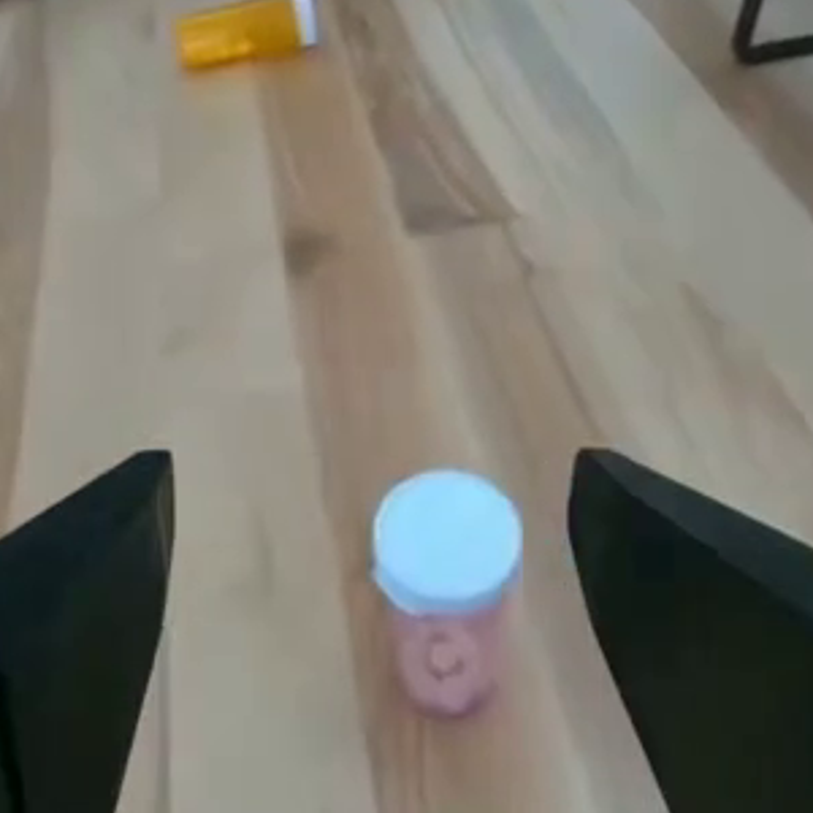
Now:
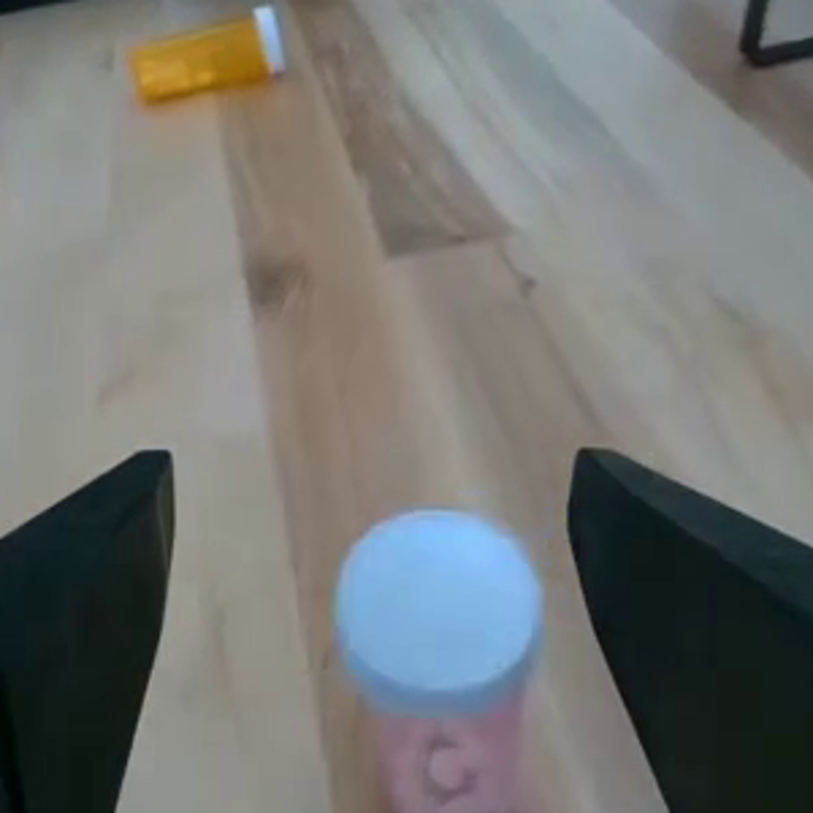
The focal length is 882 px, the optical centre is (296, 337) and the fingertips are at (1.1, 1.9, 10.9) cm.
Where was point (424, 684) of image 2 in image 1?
[435, 597]
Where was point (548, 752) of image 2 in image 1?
[524, 662]
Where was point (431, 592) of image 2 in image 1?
[440, 532]
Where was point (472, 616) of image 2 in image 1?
[472, 553]
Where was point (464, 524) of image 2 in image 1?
[470, 482]
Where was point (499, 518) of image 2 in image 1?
[499, 478]
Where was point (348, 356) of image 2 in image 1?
[371, 326]
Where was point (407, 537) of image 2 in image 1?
[424, 492]
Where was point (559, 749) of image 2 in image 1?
[535, 663]
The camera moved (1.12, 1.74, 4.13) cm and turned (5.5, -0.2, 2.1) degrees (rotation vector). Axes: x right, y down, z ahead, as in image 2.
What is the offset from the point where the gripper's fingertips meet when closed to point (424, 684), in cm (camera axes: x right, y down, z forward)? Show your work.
Same point in image 1: (435, 597)
Lens distortion: small
Without the rotation = (435, 597) rotated by (-5.5, 0.2, -2.1) degrees = (454, 687)
Shift in x = 454 - 424 = 30 px
Pixels from centre = 454 - 296 = 158 px
Depth = (focal length * move right - pixels from centre * move ahead) / shift = (882 * 1.12 - 158 * 4.13) / 30 = (987.84 - 652.54) / 30 = 335.3 / 30 = 11.2 cm
Right of the camera = (x - centre x) * depth / focal length = (424 - 296) * 11.2 / 882 = 1.6 cm
Down from the camera = (y - centre y) * depth / focal length = (684 - 337) * 11.2 / 882 = 4.4 cm
From the fingertips = (right, down, depth) - fingertips = (1.6, 4.4, 11.2) - (1.1, 1.9, 10.9) = (0.5, 2.5, 0.3) cm
Between the fingers? no
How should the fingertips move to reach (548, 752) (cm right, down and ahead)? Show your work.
Same point in image 1: (524, 662)
Lens distortion: small, but the parallax is too slight for a reliable depth
Depth by eye: about 15.5 cm
Right of the camera = (x - centre x) * depth / focal length = (548 - 296) * 15.5 / 882 = 4.4 cm
Down from the camera = (y - centre y) * depth / focal length = (752 - 337) * 15.5 / 882 = 7.3 cm
From the fingertips = (right, down, depth) - fingertips = (4.4, 7.3, 15.5) - (1.1, 1.9, 10.9) = (3.3, 5.4, 4.6) cm
Between the fingers? no
